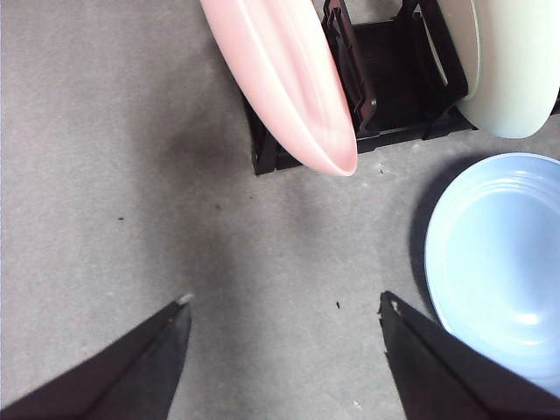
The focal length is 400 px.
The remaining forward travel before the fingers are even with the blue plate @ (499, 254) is 20.6 cm.
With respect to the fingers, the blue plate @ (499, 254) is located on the right.
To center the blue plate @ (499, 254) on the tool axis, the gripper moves 18.3 cm to the right and 8.5 cm down.
